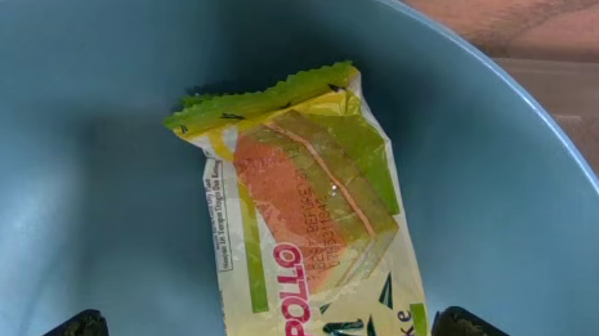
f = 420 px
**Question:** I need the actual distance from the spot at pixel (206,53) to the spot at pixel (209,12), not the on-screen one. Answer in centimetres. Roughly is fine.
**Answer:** Roughly 1 centimetre.

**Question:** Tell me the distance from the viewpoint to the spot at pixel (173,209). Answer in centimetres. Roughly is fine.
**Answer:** Roughly 13 centimetres.

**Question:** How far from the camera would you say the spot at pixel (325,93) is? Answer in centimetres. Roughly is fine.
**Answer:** Roughly 11 centimetres.

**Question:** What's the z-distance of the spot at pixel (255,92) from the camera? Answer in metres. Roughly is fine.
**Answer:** Roughly 0.12 metres.

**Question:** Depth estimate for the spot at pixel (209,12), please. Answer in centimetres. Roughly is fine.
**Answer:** Roughly 10 centimetres.

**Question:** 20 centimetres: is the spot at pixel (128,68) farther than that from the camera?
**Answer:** No.

